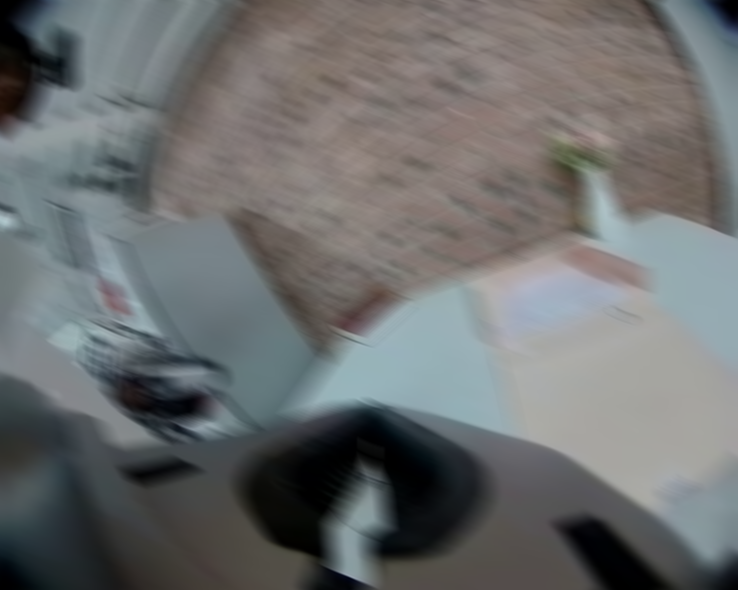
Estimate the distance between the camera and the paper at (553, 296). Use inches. 13.7 in
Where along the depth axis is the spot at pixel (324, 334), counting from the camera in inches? 43.4 in
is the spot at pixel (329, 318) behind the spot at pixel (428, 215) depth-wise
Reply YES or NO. YES
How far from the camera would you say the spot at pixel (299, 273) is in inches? 38.2 in
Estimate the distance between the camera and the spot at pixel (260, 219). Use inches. 35.8 in
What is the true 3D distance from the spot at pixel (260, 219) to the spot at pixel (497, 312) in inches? 41.1 in
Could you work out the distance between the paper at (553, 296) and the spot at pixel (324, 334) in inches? 40.1 in
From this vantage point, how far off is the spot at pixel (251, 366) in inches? 29.5 in
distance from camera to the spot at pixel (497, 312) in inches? 13.1 in
